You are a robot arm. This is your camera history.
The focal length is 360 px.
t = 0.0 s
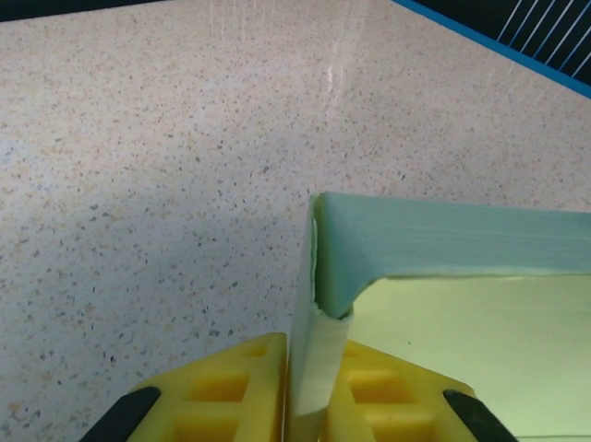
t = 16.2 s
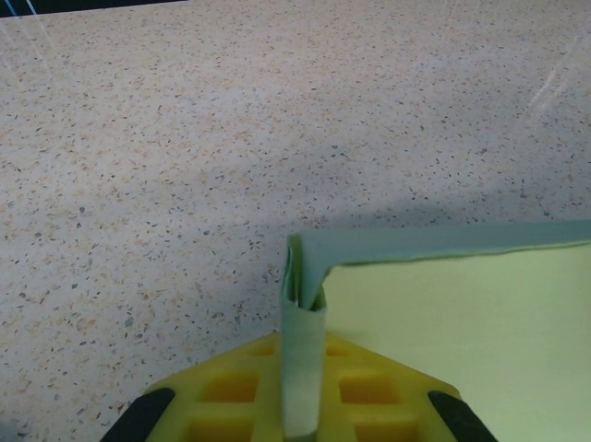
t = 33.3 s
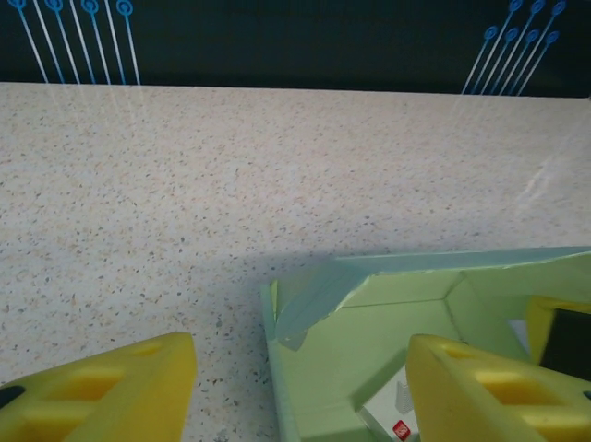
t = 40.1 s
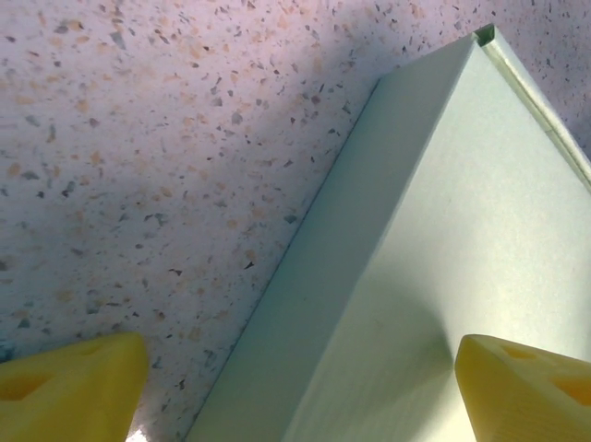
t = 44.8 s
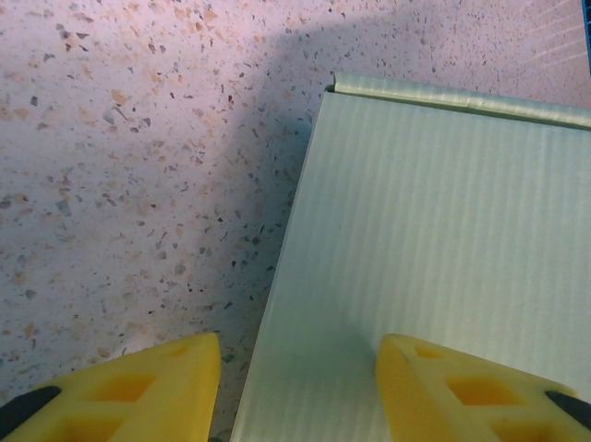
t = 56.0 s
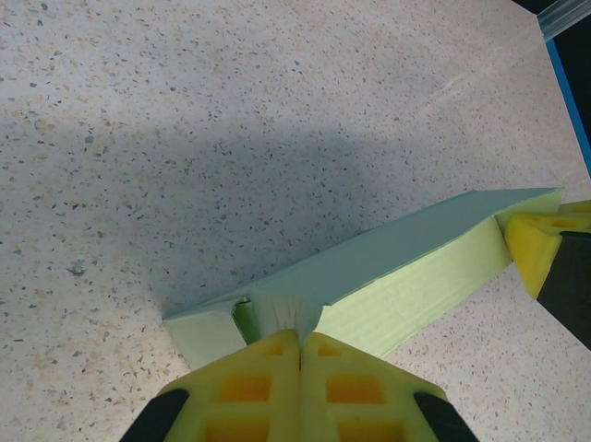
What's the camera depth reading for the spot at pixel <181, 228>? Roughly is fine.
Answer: 21 cm.
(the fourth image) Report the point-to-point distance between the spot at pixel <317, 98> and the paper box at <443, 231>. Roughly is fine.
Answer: 6 cm.
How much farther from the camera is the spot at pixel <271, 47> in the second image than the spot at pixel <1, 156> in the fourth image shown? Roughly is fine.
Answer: 25 cm.
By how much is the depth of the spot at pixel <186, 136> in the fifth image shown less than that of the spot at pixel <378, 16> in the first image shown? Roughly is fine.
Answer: 36 cm.
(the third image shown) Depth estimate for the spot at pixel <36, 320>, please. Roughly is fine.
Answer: 24 cm.
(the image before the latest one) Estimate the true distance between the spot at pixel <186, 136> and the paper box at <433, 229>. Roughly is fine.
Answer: 8 cm.
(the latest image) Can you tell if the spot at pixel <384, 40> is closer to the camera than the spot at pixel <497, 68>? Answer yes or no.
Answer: Yes.
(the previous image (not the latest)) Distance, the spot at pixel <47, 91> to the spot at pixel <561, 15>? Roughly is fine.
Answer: 48 cm.
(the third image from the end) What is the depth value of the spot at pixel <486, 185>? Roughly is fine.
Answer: 10 cm.
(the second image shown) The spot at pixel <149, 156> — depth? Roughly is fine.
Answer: 25 cm.
